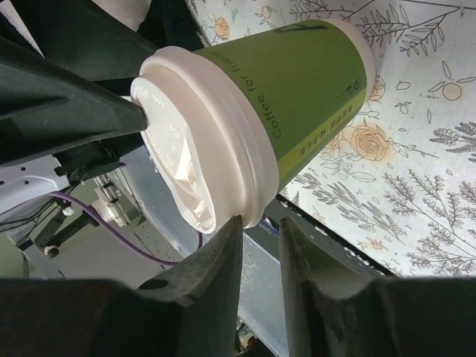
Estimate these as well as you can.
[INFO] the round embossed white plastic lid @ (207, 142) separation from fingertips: 0.047 m.
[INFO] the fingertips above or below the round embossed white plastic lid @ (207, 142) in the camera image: Below.
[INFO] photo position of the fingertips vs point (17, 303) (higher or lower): Higher.
